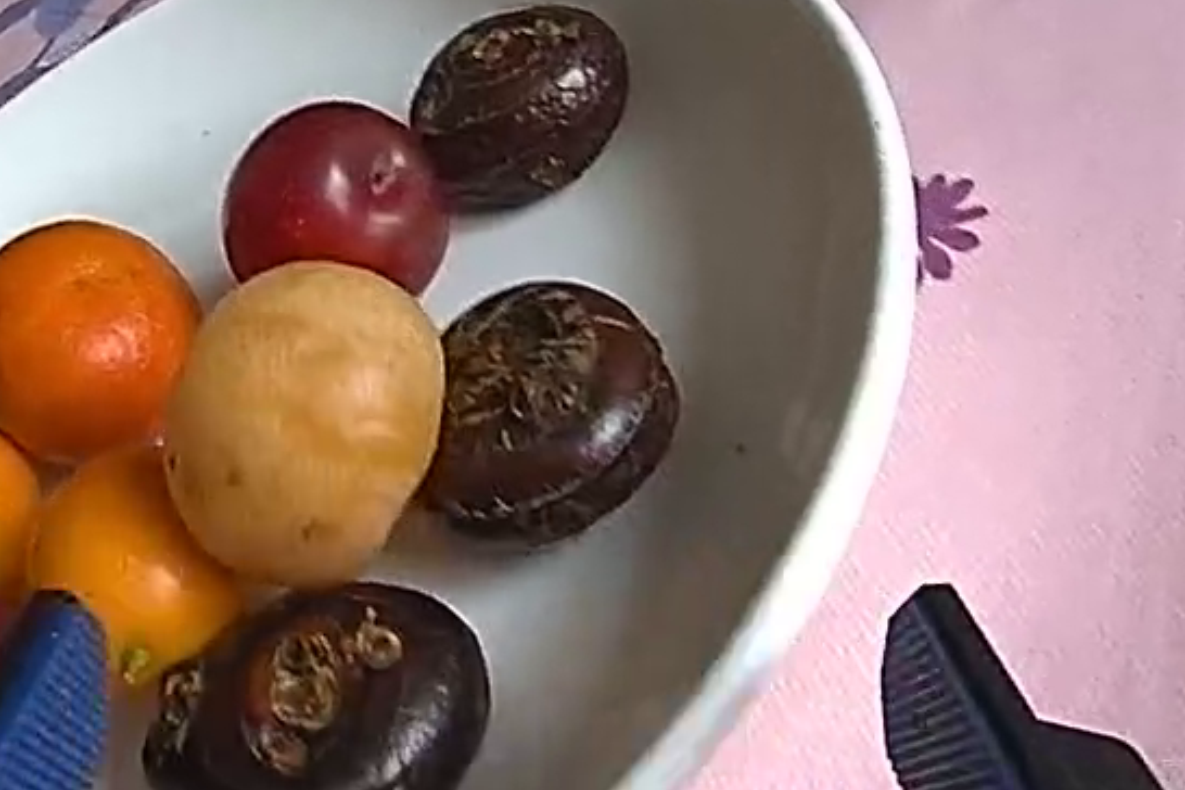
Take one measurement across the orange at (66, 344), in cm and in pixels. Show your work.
Physical size ≈ 4.2 cm
Edges: (26, 449), (113, 226)
Apparent size = √((113 − 26)² + (449 − 226)²) = 239 px
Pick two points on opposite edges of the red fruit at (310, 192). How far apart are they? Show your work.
Physical size ≈ 3.6 cm
Edges: (229, 186), (446, 202)
Apparent size = √((446 − 229)² + (202 − 186)²) = 218 px
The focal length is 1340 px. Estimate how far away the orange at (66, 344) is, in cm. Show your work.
Depth = focal length × physical size / apparent size = 1340 × 4.2 / 239 = 23.5 cm
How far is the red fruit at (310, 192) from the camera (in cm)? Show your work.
Depth = focal length × physical size / apparent size = 1340 × 3.6 / 218 = 22.1 cm
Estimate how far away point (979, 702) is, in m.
0.09
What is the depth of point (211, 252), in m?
0.28
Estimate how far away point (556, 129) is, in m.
0.23
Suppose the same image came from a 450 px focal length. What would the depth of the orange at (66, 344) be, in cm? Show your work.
Depth = focal length × physical size / apparent size = 450 × 4.2 / 239 = 7.9 cm
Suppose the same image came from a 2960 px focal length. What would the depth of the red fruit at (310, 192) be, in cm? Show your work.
Depth = focal length × physical size / apparent size = 2960 × 3.6 / 218 = 48.9 cm
